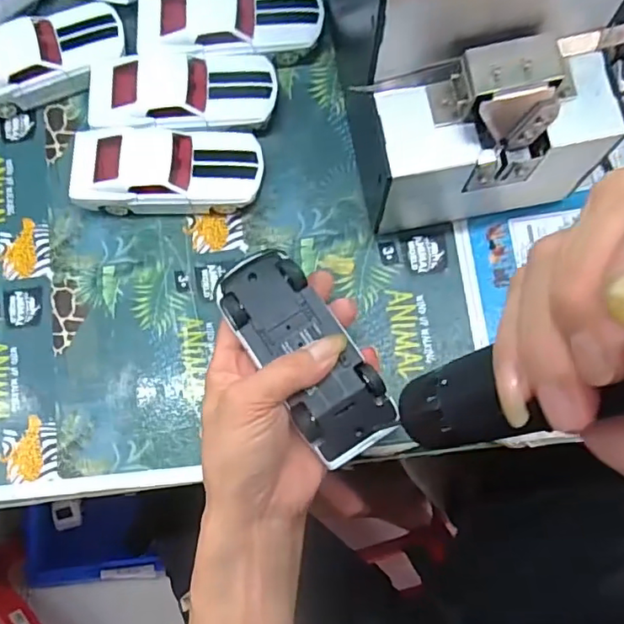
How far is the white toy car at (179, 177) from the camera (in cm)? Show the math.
Edge pixels: (70, 170), (263, 170)
Physical span: about 13.2 cm
Span in pixels = 263 - 70 = 193 px
Focal length: about 550 px
Depth = focal length * physical span / span in pixels = 550 * 13.2 / 193 = 37.6 cm
